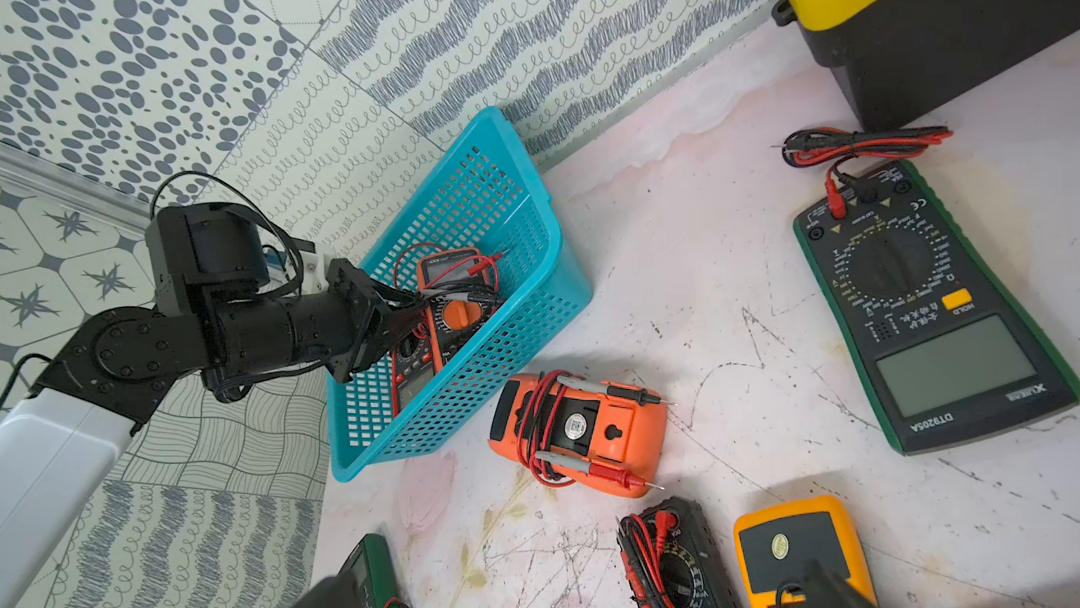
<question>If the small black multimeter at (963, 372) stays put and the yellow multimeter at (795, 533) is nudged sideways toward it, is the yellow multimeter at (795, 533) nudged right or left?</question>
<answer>right</answer>
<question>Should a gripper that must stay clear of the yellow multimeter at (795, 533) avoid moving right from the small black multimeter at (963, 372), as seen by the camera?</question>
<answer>no</answer>
